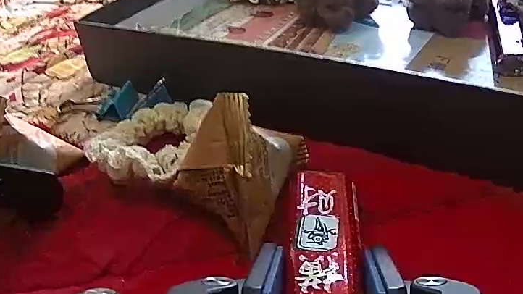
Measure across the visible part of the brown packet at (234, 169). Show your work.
Real size ~ 3.5 cm
Opposite edges: (191, 146), (278, 193)
Size in the image = sqrt((278 - 191)**2 + (193 - 146)**2) = 99 px
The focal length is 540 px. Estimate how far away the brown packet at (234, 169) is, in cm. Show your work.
Distance from the camera = focal length * real size / size in the image = 540 * 3.5 / 99 = 19.1 cm
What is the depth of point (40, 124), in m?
0.28
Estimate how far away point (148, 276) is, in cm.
18.3
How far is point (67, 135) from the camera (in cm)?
26.8
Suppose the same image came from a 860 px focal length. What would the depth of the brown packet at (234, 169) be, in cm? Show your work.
Distance from the camera = focal length * real size / size in the image = 860 * 3.5 / 99 = 30.4 cm
